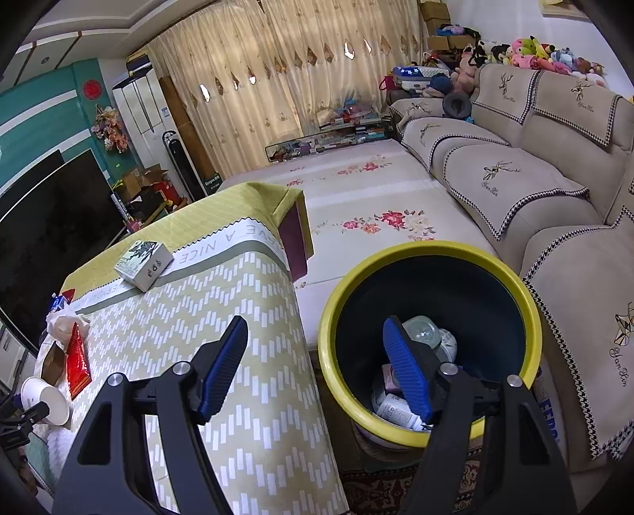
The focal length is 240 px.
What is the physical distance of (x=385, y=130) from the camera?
2.079m

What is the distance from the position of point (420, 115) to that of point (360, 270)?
179.2 centimetres

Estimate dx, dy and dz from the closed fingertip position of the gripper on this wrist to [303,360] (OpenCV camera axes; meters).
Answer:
(-0.012, 0.058, 0.086)

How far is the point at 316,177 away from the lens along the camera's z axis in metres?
1.753

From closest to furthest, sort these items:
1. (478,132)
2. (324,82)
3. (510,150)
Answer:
(510,150) → (478,132) → (324,82)

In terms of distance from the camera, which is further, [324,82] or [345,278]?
[324,82]

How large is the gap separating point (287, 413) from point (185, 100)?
10.218 ft

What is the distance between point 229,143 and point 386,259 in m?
2.802

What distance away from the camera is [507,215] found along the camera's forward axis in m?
0.631

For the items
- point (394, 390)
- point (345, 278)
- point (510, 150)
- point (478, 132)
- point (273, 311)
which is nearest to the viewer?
point (273, 311)

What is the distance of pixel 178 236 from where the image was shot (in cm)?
36.3

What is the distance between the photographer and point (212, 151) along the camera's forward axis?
2.521 metres

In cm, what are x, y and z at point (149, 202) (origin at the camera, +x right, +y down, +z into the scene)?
(-150.2, -51.6, 180.1)

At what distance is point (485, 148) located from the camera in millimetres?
880

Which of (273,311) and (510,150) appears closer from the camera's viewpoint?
(273,311)

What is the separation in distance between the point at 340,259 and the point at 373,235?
0.201 m

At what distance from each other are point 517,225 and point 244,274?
32.52 inches

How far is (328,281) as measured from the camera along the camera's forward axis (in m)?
0.944

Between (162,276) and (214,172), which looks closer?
(162,276)

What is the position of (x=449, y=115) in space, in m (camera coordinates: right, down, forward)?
(1.027, -1.105, 1.417)

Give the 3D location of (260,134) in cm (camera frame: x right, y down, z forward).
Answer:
(-61.4, -142.1, 248.0)

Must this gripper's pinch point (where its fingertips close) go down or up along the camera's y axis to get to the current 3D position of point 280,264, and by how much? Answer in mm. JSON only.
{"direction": "up", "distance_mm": 31}

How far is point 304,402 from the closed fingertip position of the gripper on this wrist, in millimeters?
92

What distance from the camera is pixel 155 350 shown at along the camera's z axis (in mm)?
205

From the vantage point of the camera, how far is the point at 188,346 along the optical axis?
203 mm

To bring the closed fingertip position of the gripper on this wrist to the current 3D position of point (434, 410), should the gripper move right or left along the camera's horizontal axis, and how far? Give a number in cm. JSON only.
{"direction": "right", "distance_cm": 3.5}

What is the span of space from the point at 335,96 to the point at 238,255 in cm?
265.1
